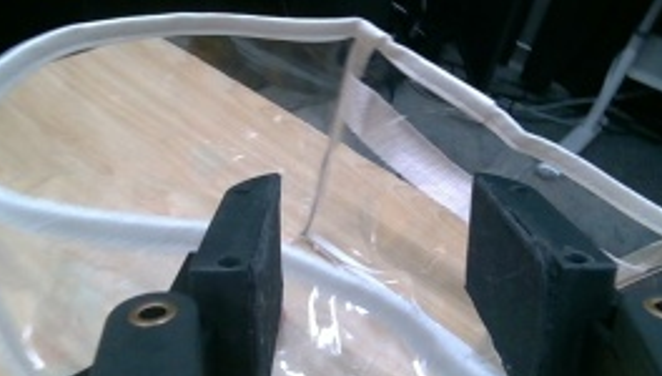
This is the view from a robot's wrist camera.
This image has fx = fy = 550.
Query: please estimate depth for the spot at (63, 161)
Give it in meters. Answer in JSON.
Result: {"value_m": 0.452}
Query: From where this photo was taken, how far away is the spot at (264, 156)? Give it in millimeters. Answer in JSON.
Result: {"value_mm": 501}
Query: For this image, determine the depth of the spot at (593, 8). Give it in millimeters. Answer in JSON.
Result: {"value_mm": 1829}
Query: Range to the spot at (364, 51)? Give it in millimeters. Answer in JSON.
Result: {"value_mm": 264}
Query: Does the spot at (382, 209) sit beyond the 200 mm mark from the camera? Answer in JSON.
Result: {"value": true}
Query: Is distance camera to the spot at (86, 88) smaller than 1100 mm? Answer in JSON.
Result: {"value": true}
